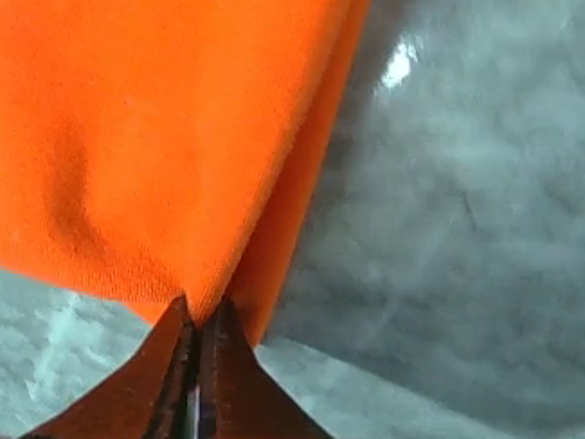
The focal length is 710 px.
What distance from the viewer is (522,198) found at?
11.5 centimetres

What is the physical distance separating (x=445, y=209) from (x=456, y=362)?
32 millimetres

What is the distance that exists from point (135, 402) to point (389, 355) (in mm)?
66

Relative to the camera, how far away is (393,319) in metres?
0.14

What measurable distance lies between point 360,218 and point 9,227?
0.07 meters

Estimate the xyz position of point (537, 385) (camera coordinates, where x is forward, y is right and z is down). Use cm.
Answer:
(13.0, 4.4, 3.0)

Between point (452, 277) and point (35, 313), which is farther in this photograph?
point (35, 313)

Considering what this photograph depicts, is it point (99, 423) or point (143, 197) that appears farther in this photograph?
point (143, 197)

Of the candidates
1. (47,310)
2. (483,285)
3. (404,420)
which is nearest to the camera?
(483,285)

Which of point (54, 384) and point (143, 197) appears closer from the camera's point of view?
point (143, 197)

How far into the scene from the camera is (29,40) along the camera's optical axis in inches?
4.85

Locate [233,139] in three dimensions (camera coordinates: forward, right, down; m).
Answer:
(0.118, -0.010, -0.013)

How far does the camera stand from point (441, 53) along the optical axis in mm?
110

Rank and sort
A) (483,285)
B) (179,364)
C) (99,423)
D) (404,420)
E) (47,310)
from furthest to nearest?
(47,310), (404,420), (483,285), (179,364), (99,423)

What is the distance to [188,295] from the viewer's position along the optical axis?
136mm

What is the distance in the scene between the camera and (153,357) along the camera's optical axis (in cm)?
10.6

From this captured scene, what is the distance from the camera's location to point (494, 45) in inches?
4.18

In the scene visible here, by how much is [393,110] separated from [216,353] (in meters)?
0.05

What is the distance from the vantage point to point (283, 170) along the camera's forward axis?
0.402 feet

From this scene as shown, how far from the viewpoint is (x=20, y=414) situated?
219 millimetres

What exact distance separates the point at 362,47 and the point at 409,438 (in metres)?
0.08

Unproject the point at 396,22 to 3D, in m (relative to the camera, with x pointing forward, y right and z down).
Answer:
(0.111, 0.016, -0.030)

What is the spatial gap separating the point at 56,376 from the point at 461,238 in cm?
13.0
